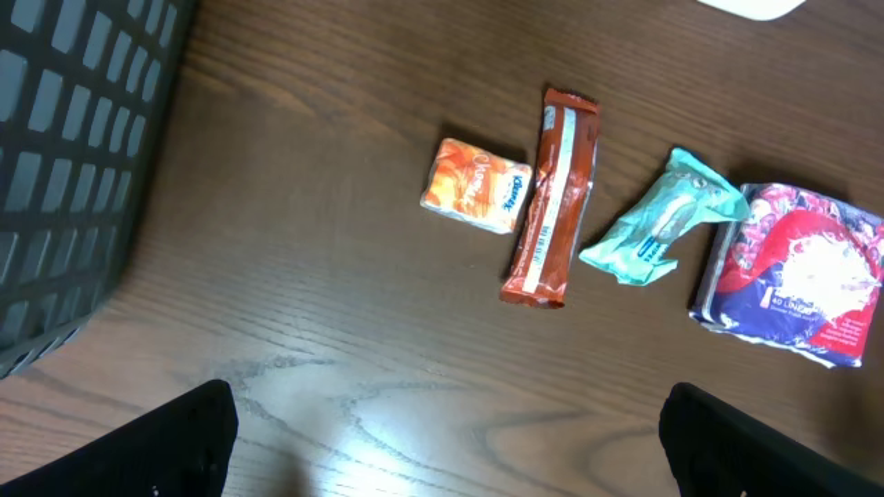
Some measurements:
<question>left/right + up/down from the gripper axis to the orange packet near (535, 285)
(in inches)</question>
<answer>To center the orange packet near (535, 285) on the tool axis, the gripper moves 2.7 inches to the right and 4.2 inches down.</answer>
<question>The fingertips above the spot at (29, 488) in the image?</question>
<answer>Yes.</answer>
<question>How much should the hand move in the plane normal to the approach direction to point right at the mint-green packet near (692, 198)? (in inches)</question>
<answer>It's 7.5 inches to the right and 1.7 inches down in the gripper's frame.</answer>
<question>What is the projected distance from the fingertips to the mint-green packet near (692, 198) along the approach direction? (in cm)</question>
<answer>25.6 centimeters or so.</answer>
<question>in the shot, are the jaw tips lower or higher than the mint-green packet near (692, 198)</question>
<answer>In the shot, the jaw tips appear lower than the mint-green packet near (692, 198).</answer>
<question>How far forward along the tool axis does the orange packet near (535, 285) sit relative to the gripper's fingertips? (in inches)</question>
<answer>About 9.1 inches along the axis.</answer>
